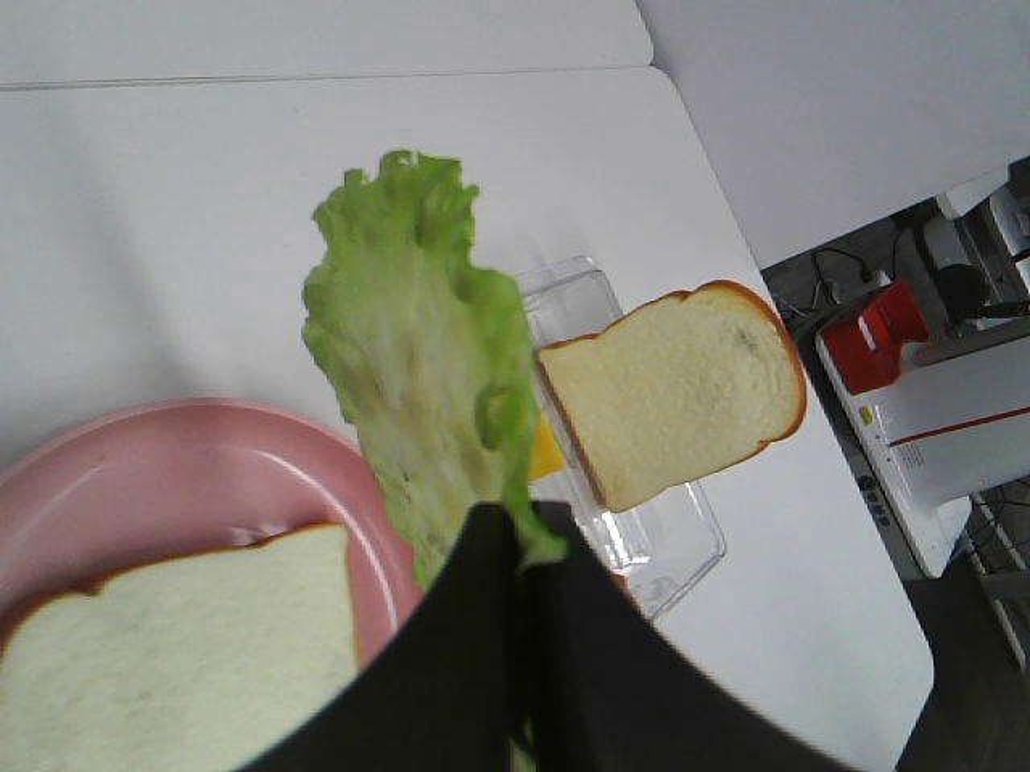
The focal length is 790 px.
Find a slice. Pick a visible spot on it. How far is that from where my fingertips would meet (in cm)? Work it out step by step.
Where the fingertips would meet: at (511, 559), depth ≈ 12.1 cm
Slice: at (673, 394), depth ≈ 44.8 cm
Forward = object depth - fingertip depth = 44.8 - 12.1 = 32.7 cm
Right of the fingertips ≈ 9.1 cm
Down from the fingertips ≈ -0.7 cm
Straight-line distance = √(forward² + right² + down²) = √(32.7² + 9.1² + (-0.7)²) = 33.9 cm
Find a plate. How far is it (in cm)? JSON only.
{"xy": [148, 483], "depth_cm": 31.3}
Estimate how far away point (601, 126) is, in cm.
61.8
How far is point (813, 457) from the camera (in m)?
0.68
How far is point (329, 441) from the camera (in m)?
0.34
